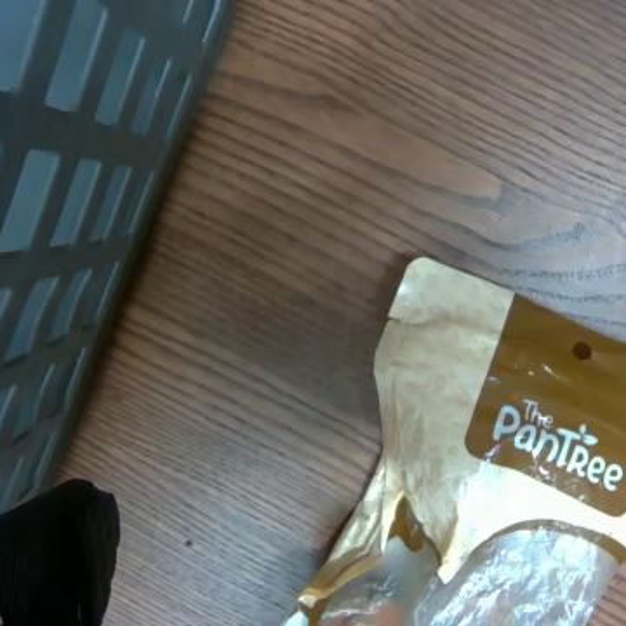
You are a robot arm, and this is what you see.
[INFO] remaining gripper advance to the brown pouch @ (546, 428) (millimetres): 99
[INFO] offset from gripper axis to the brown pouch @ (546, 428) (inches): right by 2.5, down by 2.3
